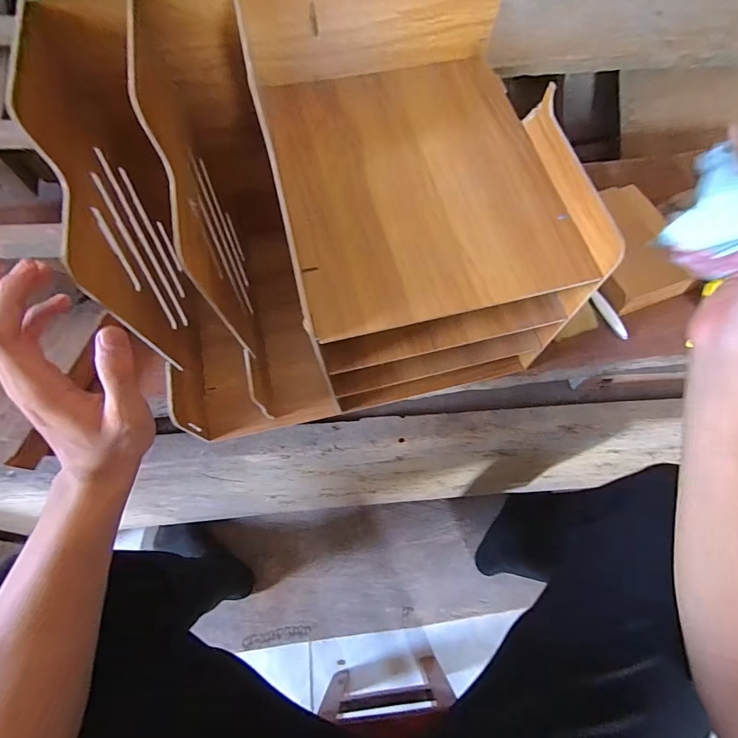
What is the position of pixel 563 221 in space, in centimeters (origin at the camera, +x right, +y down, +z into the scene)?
(16.4, -12.3, 32.3)

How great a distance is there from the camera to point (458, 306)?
0.297 meters

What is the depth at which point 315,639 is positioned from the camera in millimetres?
745

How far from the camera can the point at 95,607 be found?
0.298m

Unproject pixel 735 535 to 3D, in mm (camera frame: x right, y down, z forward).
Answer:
(272, 124, 271)

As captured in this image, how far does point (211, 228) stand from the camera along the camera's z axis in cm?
38.7

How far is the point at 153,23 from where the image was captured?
32.6 cm

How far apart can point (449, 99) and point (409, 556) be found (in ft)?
2.528

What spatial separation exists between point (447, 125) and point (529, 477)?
60.1 centimetres

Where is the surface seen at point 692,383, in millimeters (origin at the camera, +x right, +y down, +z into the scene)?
(264, 12, 304)

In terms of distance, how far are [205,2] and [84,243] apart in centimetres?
21.5

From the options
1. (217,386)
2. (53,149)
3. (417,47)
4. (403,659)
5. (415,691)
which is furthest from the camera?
(403,659)

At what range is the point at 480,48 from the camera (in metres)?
0.395

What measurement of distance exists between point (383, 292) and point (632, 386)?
1.468 ft

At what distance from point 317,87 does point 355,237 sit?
181mm

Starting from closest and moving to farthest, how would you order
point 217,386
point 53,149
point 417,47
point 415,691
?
point 53,149 < point 417,47 < point 217,386 < point 415,691

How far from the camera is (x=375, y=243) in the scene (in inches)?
12.68

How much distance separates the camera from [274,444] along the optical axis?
1.729 feet

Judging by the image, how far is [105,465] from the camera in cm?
28.3

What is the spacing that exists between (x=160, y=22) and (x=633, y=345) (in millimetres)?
583

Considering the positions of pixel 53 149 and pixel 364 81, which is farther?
pixel 364 81

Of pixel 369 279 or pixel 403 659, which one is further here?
pixel 403 659

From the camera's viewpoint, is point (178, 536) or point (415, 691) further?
point (178, 536)
